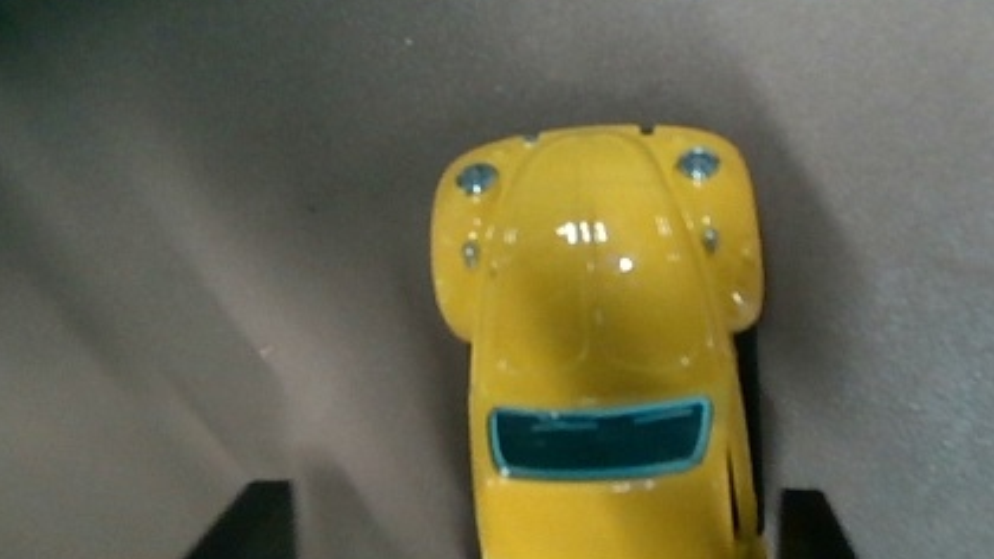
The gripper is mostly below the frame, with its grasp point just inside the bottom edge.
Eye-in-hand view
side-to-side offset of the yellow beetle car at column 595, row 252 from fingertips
right 1.0 centimetres
